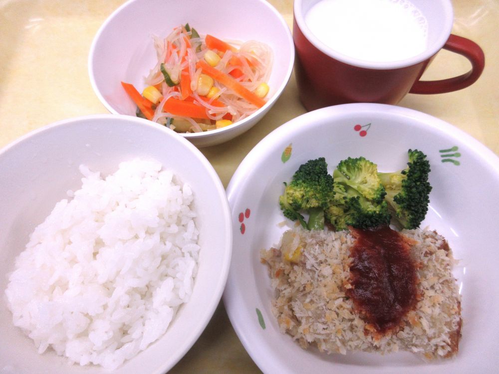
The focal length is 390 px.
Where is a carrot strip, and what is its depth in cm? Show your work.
Pixel: (231, 84)
Endpoints: (197, 62), (264, 104)
Apparent span = sqrt((264 - 197)^2 + (104 - 62)^2) = 79 px
Real span ≈ 4.1 cm
Distance from the camera = focal length * real span / apparent span = 390 * 4.1 / 79 = 20.2 cm
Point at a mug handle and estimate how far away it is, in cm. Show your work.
Pixel: (460, 80)
Endpoints: (411, 93), (479, 47)
Apparent span = sqrt((479 - 411)^2 + (93 - 47)^2) = 82 px
Real span ≈ 3.7 cm
Distance from the camera = focal length * real span / apparent span = 390 * 3.7 / 82 = 17.6 cm
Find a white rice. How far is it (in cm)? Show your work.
Pixel: (107, 266)
Endpoints: (40, 352), (174, 176)
Apparent span = sqrt((174 - 40)^2 + (352 - 176)^2) = 221 px
Real span ≈ 8.5 cm
Distance from the camera = focal length * real span / apparent span = 390 * 8.5 / 221 = 15.0 cm
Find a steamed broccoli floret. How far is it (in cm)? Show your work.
Pixel: (408, 190)
Endpoints: (404, 228), (413, 150)
Apparent span = sqrt((413 - 404)^2 + (228 - 150)^2) = 79 px
Real span ≈ 3.6 cm
Distance from the camera = focal length * real span / apparent span = 390 * 3.6 / 79 = 17.8 cm
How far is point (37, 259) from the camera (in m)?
0.150
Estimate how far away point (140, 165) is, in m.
0.163
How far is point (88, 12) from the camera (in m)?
0.255
